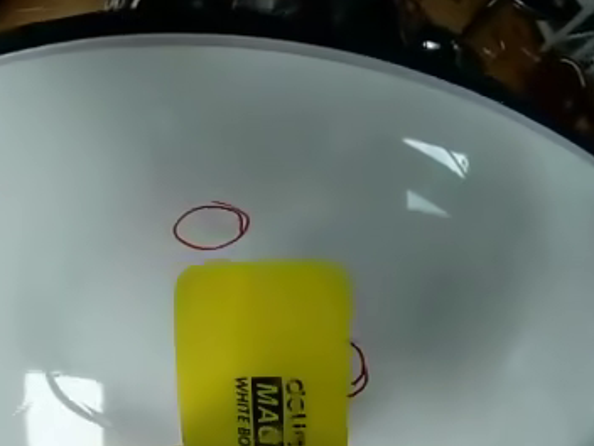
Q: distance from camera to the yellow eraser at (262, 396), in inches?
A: about 3.1 inches
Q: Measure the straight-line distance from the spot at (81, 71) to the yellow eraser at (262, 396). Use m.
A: about 0.277 meters
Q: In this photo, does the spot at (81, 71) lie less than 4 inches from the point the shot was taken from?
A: no
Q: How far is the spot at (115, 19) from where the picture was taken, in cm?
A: about 25.2 centimeters
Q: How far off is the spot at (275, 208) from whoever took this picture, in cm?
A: about 22.1 centimeters
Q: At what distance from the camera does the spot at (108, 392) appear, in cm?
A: about 16.8 centimeters
